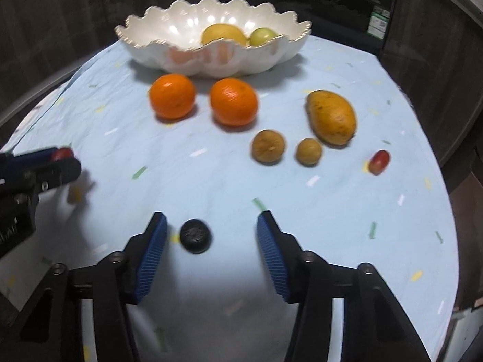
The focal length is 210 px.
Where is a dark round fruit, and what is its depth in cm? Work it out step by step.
Location: (196, 236)
Edges: (184, 222), (206, 251)
Apparent size = √((206 - 184)² + (251 - 222)²) = 36 px
Actual size ≈ 2.2 cm
Distance from the camera = focal length · actual size / apparent size = 210 · 2.2 / 36 = 12.8 cm
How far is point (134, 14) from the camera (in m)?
0.503
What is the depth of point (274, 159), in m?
0.158
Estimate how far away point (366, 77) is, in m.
0.265
